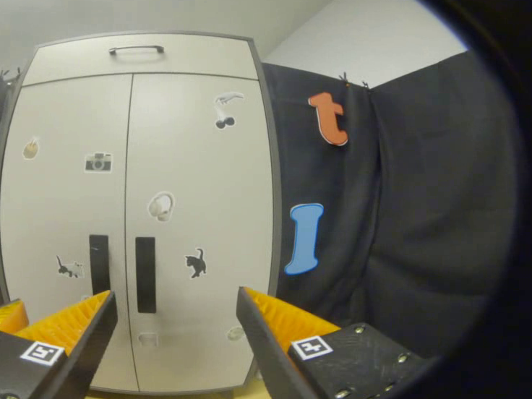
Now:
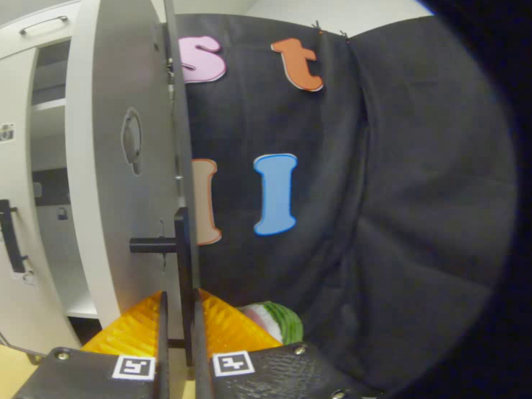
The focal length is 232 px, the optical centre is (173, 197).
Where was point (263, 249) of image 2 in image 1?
[290, 286]
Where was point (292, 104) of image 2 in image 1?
[322, 157]
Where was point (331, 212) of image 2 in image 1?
[347, 252]
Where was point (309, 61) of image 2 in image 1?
[338, 116]
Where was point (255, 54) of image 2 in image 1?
[294, 108]
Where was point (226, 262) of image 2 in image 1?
hidden
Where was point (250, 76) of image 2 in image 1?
[289, 130]
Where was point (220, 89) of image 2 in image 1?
hidden
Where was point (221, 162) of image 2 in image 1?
hidden
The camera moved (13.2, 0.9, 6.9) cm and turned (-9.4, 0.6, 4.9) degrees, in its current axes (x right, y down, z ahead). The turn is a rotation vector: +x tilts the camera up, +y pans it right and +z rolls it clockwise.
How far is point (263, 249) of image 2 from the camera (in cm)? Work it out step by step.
Same point in image 1: (290, 286)
Lens distortion: too large to triangulate
Depth ~ 61.6 cm
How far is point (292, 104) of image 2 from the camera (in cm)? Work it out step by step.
Same point in image 1: (322, 157)
Lens distortion: too large to triangulate
Depth ~ 54.2 cm
